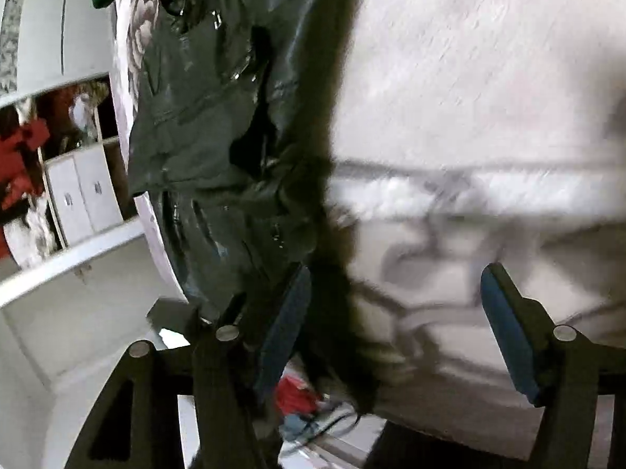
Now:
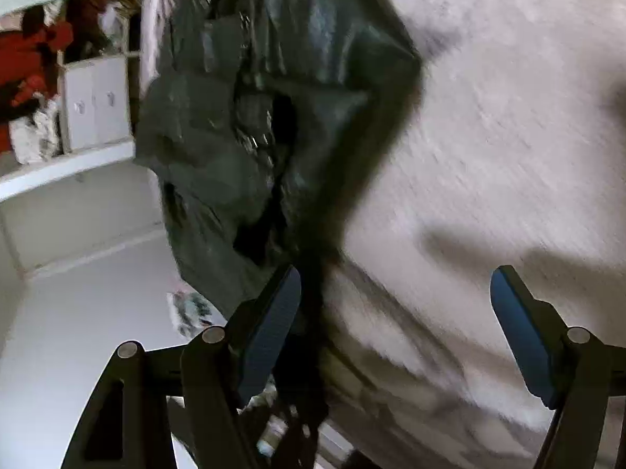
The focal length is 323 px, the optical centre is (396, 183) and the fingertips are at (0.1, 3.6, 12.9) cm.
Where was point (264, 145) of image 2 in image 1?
[247, 66]
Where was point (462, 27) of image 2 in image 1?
out of view
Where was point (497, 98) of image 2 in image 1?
out of view
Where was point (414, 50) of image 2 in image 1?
out of view
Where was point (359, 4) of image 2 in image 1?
out of view
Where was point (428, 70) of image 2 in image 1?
out of view
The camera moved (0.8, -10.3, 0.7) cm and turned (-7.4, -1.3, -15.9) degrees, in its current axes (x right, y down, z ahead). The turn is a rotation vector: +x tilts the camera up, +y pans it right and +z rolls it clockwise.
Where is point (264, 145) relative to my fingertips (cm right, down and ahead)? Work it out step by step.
Match in image 1: (247, 66)
Lens distortion: too large to triangulate
Depth: about 19.1 cm
Right of the camera: about -8.4 cm
Down from the camera: about -2.4 cm
From the fingertips = (right, down, depth) - fingertips = (-8.4, -2.4, 19.1) - (0.1, 3.6, 12.9) = (-8.5, -6.0, 6.2) cm
Between the fingers? no
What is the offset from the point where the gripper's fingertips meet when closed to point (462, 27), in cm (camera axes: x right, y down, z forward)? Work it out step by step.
Match in image 1: out of view, so can't triangulate
Depth: about 12.6 cm
Right of the camera: about 2.9 cm
Down from the camera: about -6.8 cm
From the fingertips = (right, down, depth) - fingertips = (2.9, -6.8, 12.6) - (0.1, 3.6, 12.9) = (2.8, -10.4, -0.3) cm
Between the fingers? no
